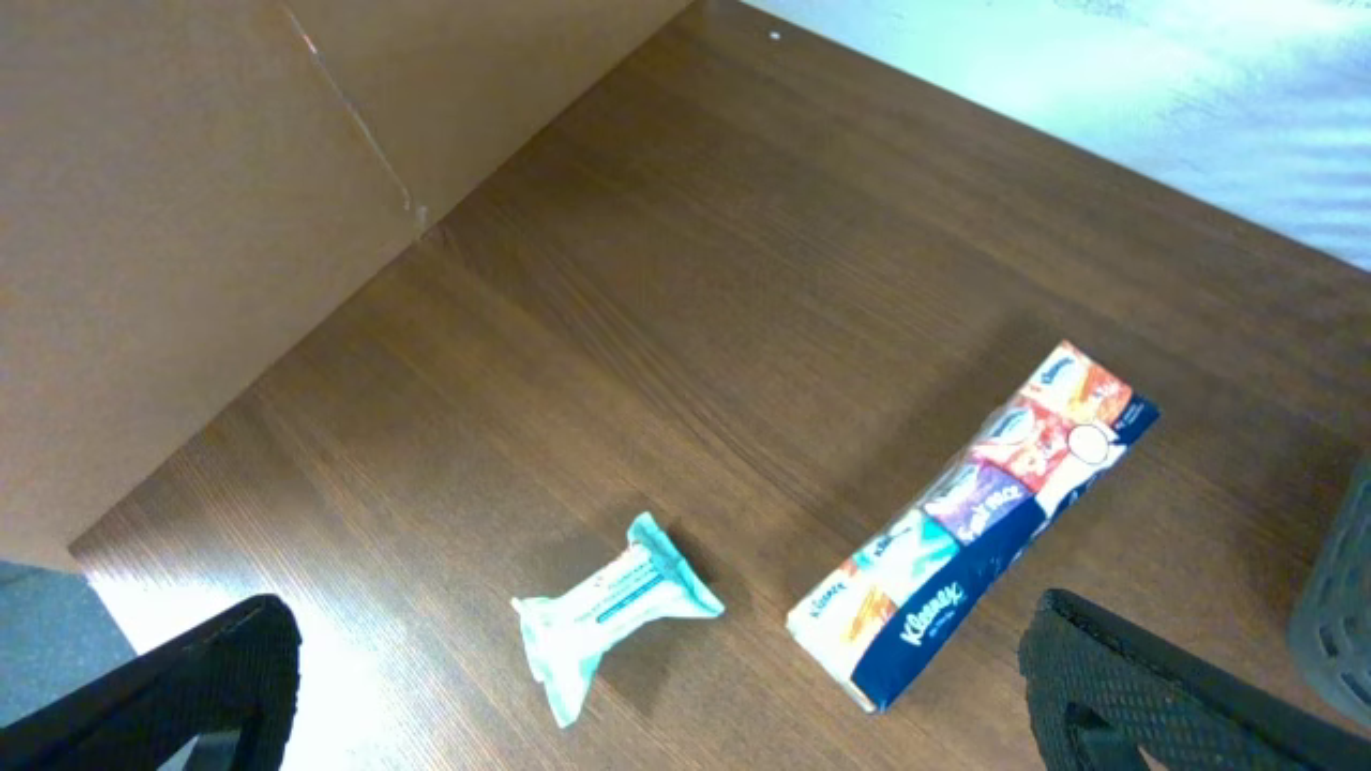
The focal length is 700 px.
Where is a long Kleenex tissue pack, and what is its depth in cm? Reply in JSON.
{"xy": [872, 622], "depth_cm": 40.3}
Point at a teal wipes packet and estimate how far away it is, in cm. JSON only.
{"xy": [645, 587], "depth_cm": 43.8}
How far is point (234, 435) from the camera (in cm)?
58.0
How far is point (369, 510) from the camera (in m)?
0.535
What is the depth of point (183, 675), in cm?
7.0
